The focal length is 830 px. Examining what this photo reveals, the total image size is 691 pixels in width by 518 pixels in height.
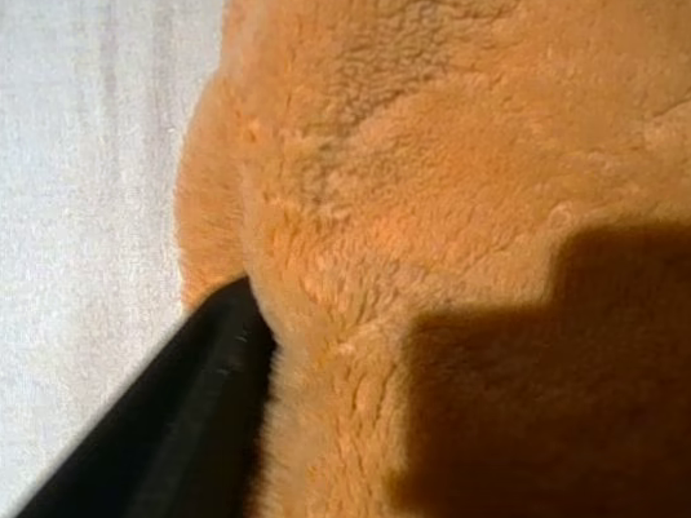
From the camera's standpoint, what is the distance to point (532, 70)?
0.107 metres

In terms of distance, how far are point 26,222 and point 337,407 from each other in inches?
2.87

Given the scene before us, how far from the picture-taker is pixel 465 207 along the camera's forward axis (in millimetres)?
105

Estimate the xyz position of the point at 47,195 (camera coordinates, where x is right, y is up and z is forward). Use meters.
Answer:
(-0.047, 0.010, 0.151)

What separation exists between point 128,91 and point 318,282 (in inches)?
2.54

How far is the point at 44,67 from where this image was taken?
154 mm

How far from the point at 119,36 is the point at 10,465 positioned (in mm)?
72

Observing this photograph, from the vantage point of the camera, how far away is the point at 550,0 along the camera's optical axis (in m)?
0.108

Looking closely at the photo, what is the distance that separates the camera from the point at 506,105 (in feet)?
0.349

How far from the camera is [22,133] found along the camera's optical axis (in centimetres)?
15.3

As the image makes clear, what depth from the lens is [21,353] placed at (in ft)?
0.487

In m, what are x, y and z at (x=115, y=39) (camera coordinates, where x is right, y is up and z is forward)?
(-0.037, 0.036, 0.153)

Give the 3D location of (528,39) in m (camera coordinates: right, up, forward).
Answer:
(0.024, 0.028, 0.108)

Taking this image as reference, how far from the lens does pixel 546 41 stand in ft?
0.352

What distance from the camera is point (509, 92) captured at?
0.350 feet

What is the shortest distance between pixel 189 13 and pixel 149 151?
0.080 feet
